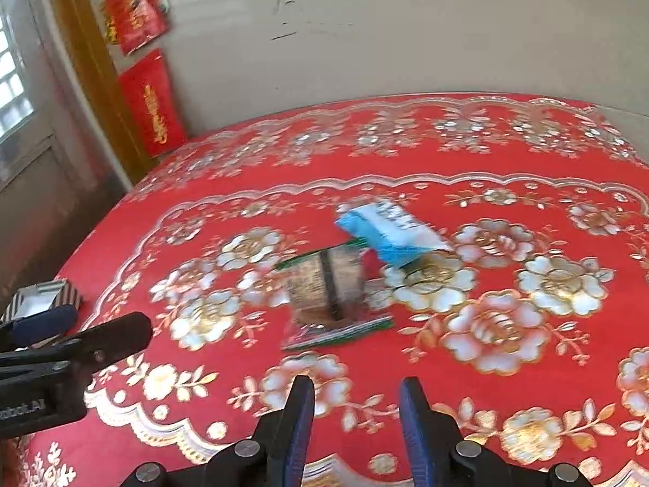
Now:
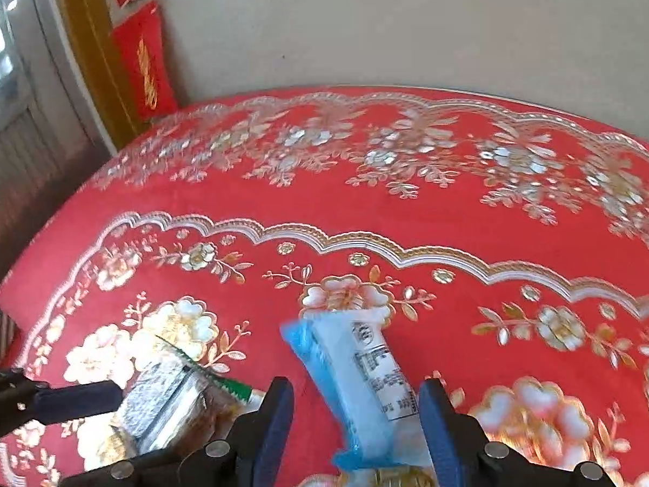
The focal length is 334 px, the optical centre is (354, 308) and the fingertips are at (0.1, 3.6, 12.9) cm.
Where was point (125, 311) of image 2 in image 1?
[202, 249]
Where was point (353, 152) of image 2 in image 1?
[348, 140]
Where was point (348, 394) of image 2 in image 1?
[388, 231]
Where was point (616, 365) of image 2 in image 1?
[542, 207]
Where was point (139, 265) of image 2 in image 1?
[205, 224]
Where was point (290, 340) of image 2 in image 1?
[340, 223]
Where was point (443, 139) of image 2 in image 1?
[409, 124]
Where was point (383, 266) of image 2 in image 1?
[383, 187]
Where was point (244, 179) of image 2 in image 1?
[274, 166]
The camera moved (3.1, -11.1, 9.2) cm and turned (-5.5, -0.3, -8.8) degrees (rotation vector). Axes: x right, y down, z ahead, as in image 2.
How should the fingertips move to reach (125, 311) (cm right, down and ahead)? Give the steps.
In image 1: (202, 249)
Lens distortion: too large to triangulate
Estimated depth ≈ 20.0 cm
Right of the camera ≈ -16.6 cm
Down from the camera ≈ 0.2 cm
From the fingertips = (right, down, depth) − fingertips = (-16.6, 0.2, 20.0) − (0.1, 3.6, 12.9) = (-16.7, -3.4, 7.1) cm
Would closing now pinch that exact spot? no
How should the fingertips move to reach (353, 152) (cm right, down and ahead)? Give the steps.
In image 1: (348, 140)
Lens distortion: too large to triangulate
Estimated depth ≈ 27.3 cm
Right of the camera ≈ -0.1 cm
Down from the camera ≈ -13.8 cm
From the fingertips = (right, down, depth) − fingertips = (-0.1, -13.8, 27.3) − (0.1, 3.6, 12.9) = (-0.2, -17.4, 14.4) cm
Would closing now pinch that exact spot? no
